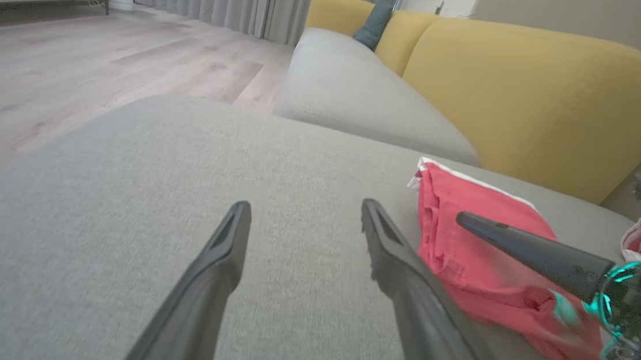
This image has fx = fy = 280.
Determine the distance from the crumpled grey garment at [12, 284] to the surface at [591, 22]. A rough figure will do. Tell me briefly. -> This image doesn't seem to have a crumpled grey garment in it.
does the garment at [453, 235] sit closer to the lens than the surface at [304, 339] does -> no
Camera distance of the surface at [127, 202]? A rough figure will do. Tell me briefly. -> The estimated depth of the surface at [127, 202] from the camera is 23 centimeters.
